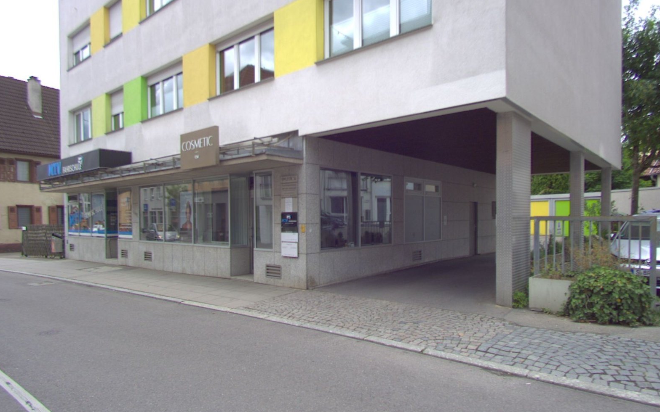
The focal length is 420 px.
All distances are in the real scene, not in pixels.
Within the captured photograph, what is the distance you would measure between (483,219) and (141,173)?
1197 centimetres

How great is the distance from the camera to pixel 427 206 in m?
12.7

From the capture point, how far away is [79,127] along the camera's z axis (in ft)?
58.9

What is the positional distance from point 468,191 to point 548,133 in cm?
611

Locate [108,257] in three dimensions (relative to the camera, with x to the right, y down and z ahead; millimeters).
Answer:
(-8040, 1845, 15178)

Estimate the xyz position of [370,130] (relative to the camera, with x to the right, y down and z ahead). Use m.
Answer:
(0.85, -1.50, 8.74)

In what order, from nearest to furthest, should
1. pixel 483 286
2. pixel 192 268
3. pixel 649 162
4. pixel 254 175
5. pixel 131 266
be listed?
pixel 483 286 → pixel 254 175 → pixel 192 268 → pixel 131 266 → pixel 649 162

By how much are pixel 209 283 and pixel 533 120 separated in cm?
744

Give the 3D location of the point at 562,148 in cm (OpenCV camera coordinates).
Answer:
(606, -145, 1101)

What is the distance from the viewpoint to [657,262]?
20.5 feet

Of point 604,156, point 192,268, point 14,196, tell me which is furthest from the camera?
point 14,196

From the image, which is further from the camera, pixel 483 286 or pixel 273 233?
pixel 273 233

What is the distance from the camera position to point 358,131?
28.7ft

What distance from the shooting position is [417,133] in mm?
8960

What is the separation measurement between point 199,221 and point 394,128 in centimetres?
647

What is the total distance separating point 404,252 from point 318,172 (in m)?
4.00

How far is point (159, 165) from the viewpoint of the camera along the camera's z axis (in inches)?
506

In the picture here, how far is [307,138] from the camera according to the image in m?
8.74

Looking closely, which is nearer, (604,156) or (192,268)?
(192,268)

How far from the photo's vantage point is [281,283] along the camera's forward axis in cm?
908

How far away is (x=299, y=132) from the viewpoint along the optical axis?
8677 mm

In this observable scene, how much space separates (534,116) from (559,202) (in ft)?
69.4

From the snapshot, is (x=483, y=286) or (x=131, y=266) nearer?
(x=483, y=286)
